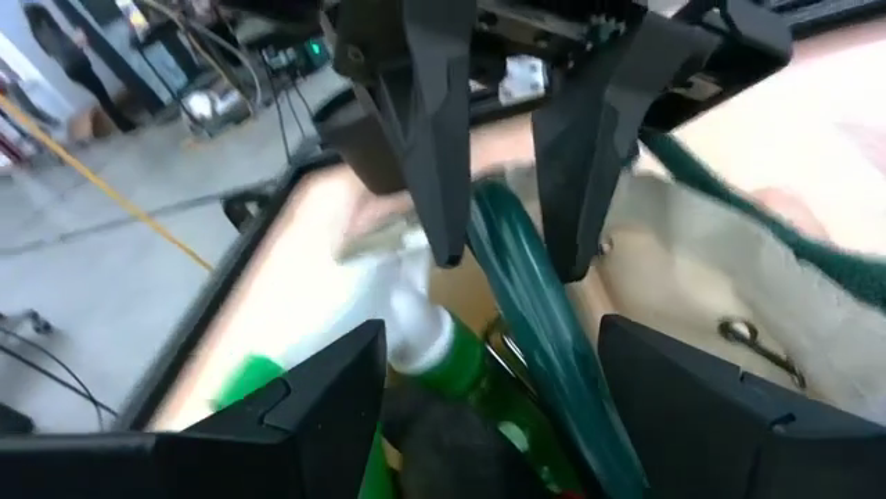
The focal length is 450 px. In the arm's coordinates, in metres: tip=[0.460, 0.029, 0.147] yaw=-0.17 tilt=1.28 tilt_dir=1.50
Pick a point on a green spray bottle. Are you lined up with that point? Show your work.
Green spray bottle: at (436, 348)
Going straight down, the gripper lands: below the image
Offset right in the image ≈ -0.023 m
Offset up in the image ≈ 0.019 m
Image right, in the arm's axes = (cos(yaw), sin(yaw)) = (cos(-0.17), sin(-0.17)) = (0.986, -0.169)
Image up, in the arm's axes = (-sin(yaw), cos(yaw)) = (0.169, 0.986)
Move = offset right × image right + offset up × image up = -0.023 × (0.986, -0.169) + 0.019 × (0.169, 0.986) = (-0.019, 0.023) m
New position = tip + move = (0.460, 0.029) + (-0.019, 0.023) = (0.441, 0.052) m
Length of the move = √((-0.019)² + 0.023²) = 0.030 m
Lined up (within 0.02 m)? 0.030 ≥ 0.02, so no
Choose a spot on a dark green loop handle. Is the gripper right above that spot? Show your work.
Dark green loop handle: at (533, 333)
Going straight down, the gripper lands: below the image
Offset right in the image ≈ 0.010 m
Offset up in the image ≈ 0.007 m
Image right, in the arm's axes = (cos(yaw), sin(yaw)) = (cos(-0.17), sin(-0.17)) = (0.986, -0.169)
Image up, in the arm's axes = (-sin(yaw), cos(yaw)) = (0.169, 0.986)
Move = offset right × image right + offset up × image up = 0.010 × (0.986, -0.169) + 0.007 × (0.169, 0.986) = (0.011, 0.005) m
New position = tip + move = (0.460, 0.029) + (0.011, 0.005) = (0.471, 0.034) m
Length of the move = √(0.011² + 0.005²) = 0.012 m
Lined up (within 0.02 m)? 0.012 < 0.02, so yes
